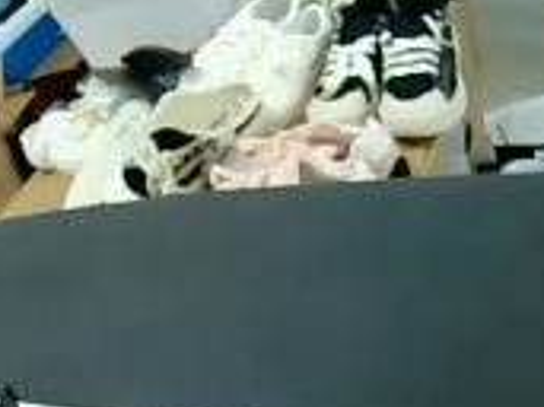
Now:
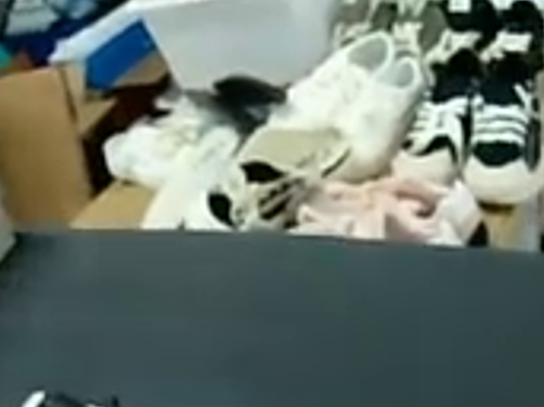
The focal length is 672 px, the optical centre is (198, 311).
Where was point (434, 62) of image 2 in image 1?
[340, 5]
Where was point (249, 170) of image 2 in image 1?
[159, 138]
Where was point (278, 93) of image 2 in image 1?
[184, 59]
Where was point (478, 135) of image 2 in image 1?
[390, 70]
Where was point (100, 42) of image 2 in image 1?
[14, 37]
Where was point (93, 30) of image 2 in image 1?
[7, 25]
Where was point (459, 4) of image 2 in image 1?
out of view
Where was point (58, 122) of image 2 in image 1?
out of view
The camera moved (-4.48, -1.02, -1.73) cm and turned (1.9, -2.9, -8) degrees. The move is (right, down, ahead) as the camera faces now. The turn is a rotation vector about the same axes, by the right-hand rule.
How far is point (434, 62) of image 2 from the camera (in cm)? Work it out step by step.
In image 1: (340, 5)
Lens distortion: too large to triangulate
Estimated depth ≈ 104.4 cm
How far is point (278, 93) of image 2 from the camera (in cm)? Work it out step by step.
In image 1: (184, 59)
Lens distortion: too large to triangulate
Estimated depth ≈ 95.9 cm
